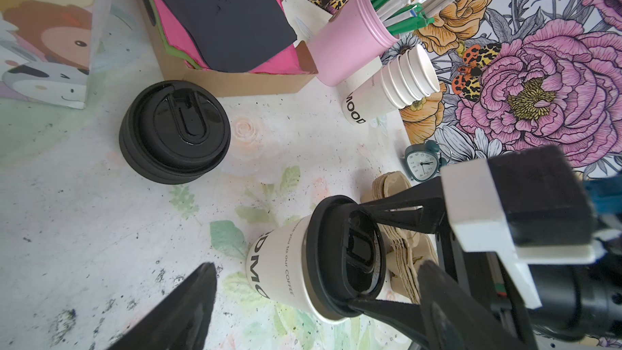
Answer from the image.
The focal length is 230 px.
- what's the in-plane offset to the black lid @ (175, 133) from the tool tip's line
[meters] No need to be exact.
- Left 0.12 m, up 0.01 m.
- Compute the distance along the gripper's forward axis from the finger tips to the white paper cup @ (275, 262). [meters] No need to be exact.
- 0.07 m.
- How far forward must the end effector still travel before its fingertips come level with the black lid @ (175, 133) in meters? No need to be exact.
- 0.12 m.
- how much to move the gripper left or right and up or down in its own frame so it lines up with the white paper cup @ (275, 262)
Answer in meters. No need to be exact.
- Left 0.04 m, down 0.09 m.
